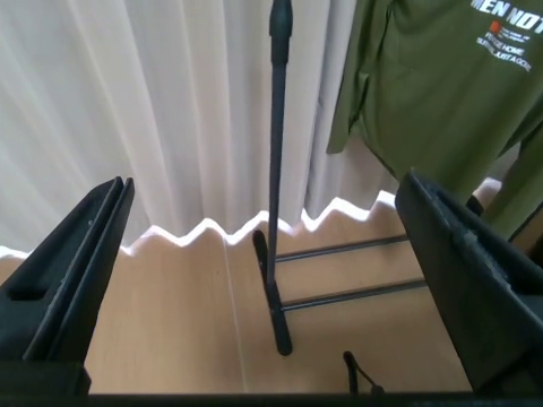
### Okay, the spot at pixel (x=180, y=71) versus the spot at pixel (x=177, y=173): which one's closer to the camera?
The spot at pixel (x=180, y=71)

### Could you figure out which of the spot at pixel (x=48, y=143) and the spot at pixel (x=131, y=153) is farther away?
The spot at pixel (x=131, y=153)

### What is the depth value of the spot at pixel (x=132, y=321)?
111.0 cm

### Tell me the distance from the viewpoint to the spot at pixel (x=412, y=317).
112.5 cm

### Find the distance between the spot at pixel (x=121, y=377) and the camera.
101.0 cm

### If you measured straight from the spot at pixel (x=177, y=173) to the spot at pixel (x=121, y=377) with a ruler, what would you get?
60.0 cm

